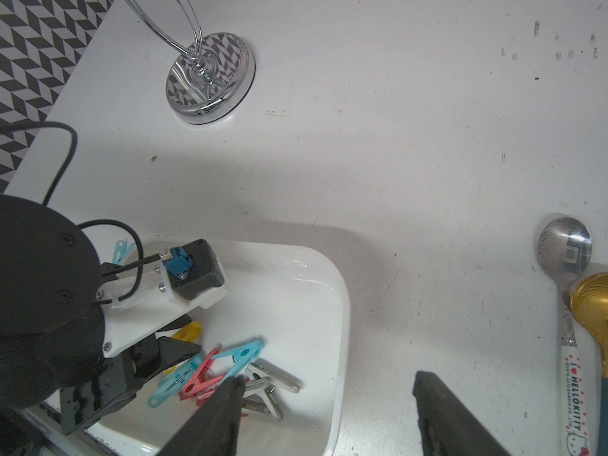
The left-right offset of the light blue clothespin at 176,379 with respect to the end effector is 0.140 m to the left.
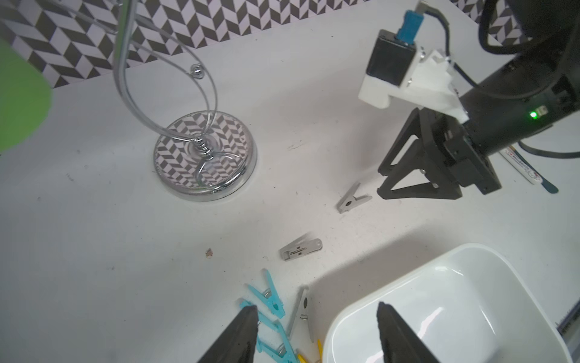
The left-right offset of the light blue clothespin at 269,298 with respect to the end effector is 0.042 m to the left.
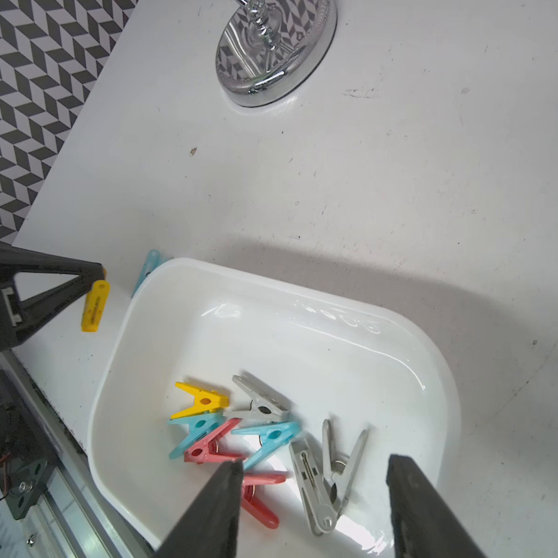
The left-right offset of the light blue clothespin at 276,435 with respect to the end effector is 0.012 m to the left.
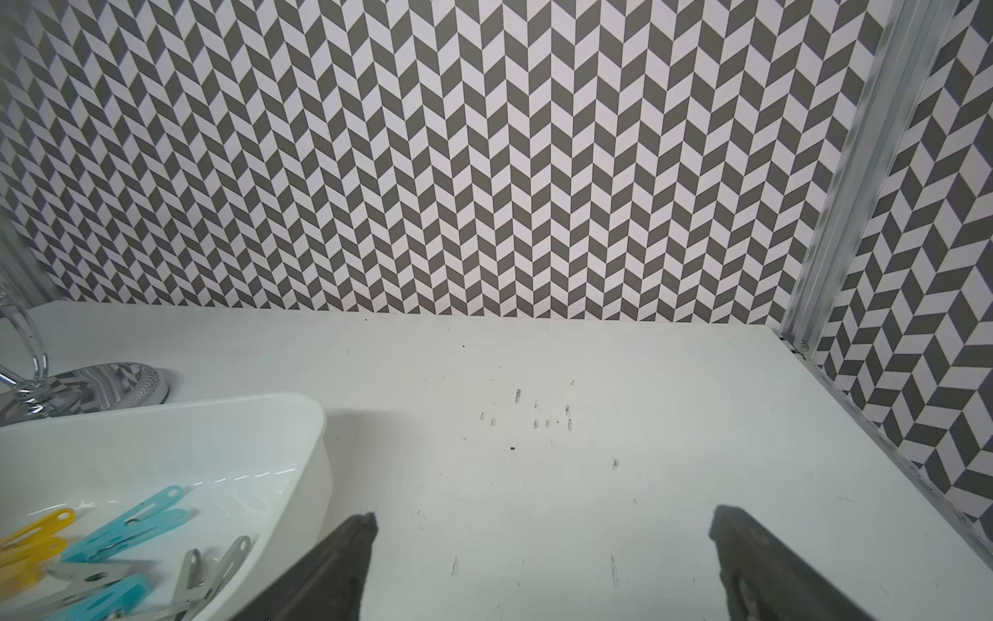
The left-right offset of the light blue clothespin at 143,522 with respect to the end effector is 0.266 m to the left.
